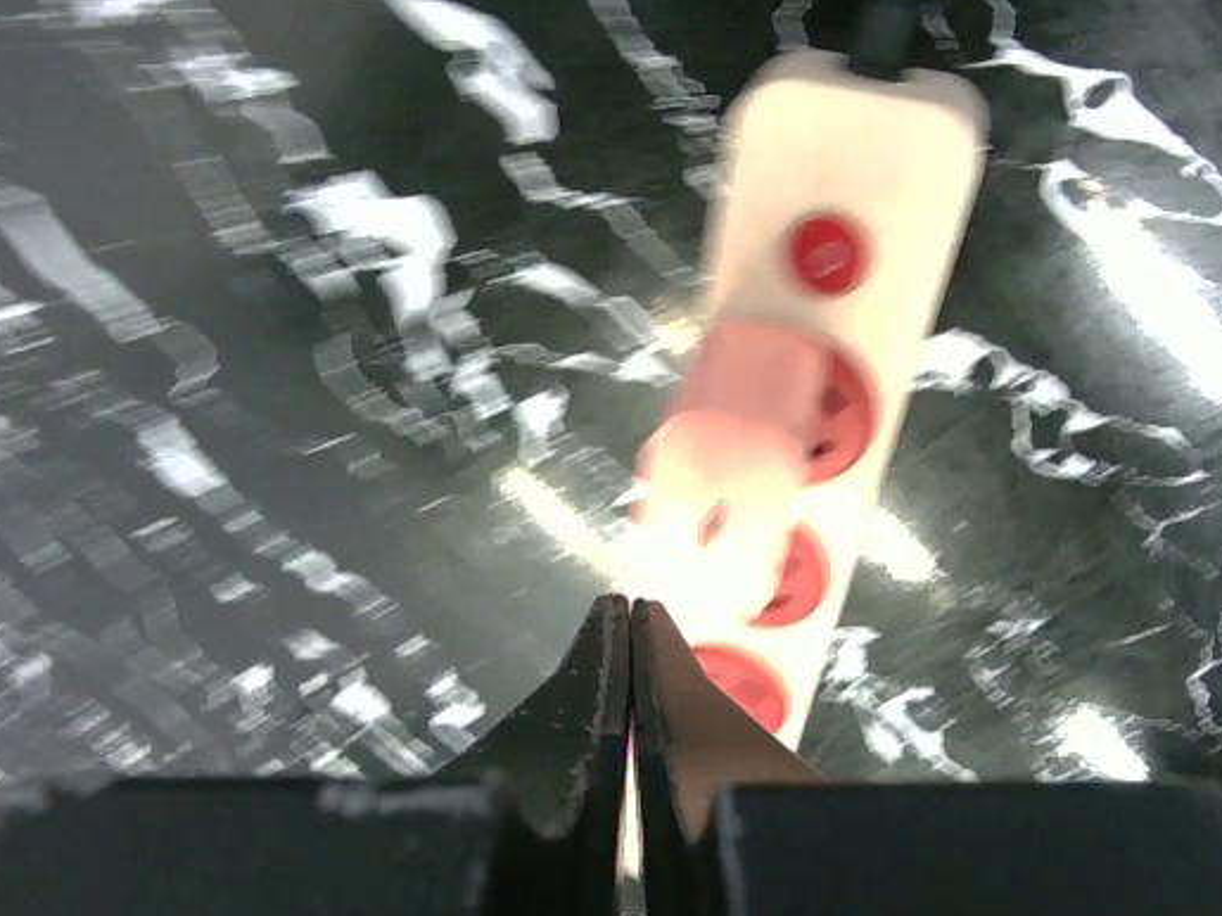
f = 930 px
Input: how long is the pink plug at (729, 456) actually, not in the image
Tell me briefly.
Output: About 5.8 cm.
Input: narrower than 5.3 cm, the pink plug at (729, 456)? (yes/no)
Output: Yes
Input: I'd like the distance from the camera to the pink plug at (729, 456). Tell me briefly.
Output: About 17.9 cm from the camera.
